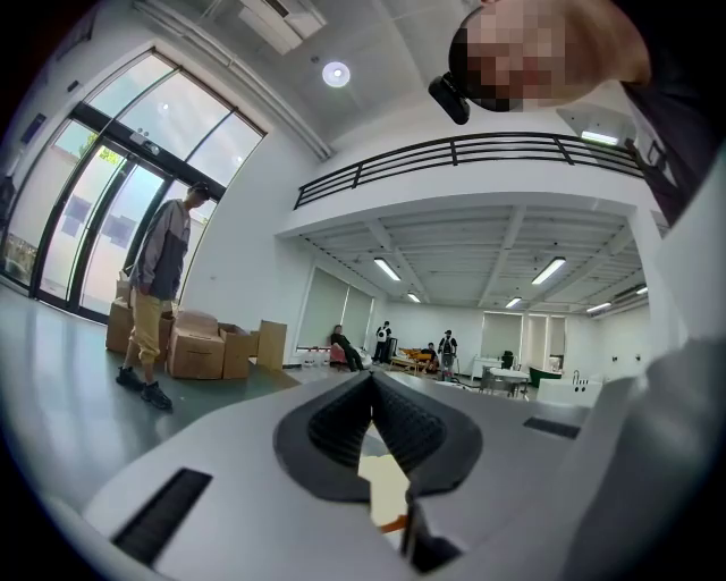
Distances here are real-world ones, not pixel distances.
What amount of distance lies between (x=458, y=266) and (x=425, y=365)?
3.648 metres

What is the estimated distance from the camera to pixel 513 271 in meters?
3.076

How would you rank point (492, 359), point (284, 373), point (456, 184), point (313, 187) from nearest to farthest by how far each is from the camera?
point (456, 184) < point (284, 373) < point (313, 187) < point (492, 359)

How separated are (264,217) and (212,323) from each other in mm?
2138

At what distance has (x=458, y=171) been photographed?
1522 millimetres

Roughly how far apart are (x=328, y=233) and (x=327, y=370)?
3171 millimetres

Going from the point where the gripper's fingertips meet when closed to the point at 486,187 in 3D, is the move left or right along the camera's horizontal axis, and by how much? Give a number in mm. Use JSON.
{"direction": "right", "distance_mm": 1170}

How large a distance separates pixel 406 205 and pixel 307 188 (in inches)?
104.43

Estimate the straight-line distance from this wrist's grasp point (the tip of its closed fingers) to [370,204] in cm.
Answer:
218.5

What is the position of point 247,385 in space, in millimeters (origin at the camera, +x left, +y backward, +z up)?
(1382, -1620, -1115)

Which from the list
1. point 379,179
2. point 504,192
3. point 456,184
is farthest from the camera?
point 379,179

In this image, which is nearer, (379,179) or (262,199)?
(379,179)

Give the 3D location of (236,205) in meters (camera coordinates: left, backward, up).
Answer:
(2.240, -2.378, 1.449)

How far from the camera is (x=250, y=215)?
8.562 ft

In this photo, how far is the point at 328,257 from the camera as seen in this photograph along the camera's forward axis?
437.7 centimetres

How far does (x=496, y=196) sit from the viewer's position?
133.6 cm

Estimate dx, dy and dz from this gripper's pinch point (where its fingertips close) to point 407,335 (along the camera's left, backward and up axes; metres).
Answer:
(-1.667, -6.636, -1.796)

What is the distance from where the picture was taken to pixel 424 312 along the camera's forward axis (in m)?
6.725

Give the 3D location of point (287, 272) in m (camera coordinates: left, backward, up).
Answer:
(1.648, -3.399, 0.354)

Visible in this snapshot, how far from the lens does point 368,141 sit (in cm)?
303.0

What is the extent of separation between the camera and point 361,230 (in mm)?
2953

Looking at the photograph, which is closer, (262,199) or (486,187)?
(486,187)

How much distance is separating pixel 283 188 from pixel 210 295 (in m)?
2.514

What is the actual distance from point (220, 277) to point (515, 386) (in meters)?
5.747

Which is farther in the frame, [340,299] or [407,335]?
[407,335]

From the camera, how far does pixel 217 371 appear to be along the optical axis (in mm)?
1432

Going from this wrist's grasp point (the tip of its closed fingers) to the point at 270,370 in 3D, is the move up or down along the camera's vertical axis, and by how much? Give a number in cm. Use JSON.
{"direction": "down", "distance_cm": 132.1}
